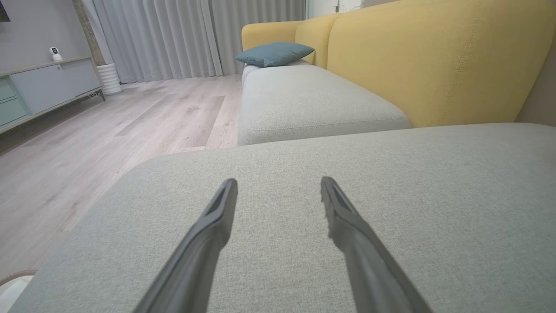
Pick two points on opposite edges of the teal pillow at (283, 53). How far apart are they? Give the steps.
True size ≈ 65.4 cm
Edge pixels: (236, 58), (314, 50)
Size in pixels = √((314 - 236)² + (58 - 50)²) = 78 px
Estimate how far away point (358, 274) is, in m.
0.067
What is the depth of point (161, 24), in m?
3.069
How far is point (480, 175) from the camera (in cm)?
30.8
